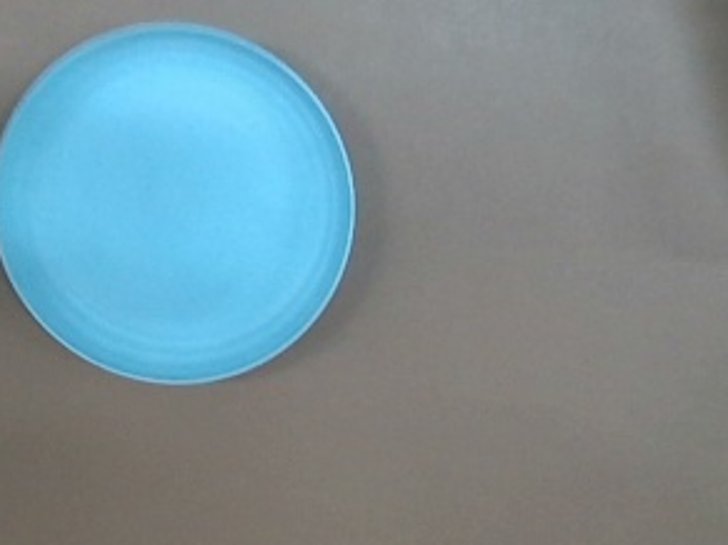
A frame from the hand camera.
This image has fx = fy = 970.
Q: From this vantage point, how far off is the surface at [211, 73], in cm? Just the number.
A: 52.1
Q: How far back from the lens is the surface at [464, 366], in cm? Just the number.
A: 57.2
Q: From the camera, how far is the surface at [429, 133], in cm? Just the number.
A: 53.9
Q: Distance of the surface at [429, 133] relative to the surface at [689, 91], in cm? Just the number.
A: 14.1
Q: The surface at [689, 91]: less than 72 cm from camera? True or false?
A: True.
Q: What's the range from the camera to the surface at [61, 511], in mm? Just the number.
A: 577
